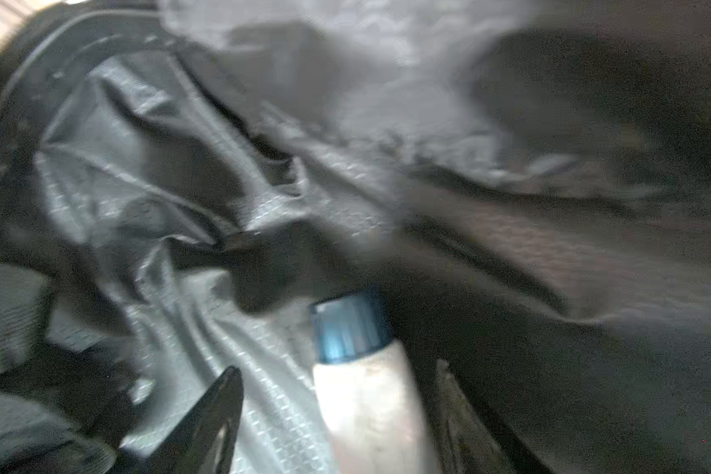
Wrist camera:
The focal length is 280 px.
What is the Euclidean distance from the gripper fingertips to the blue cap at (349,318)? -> around 20 mm
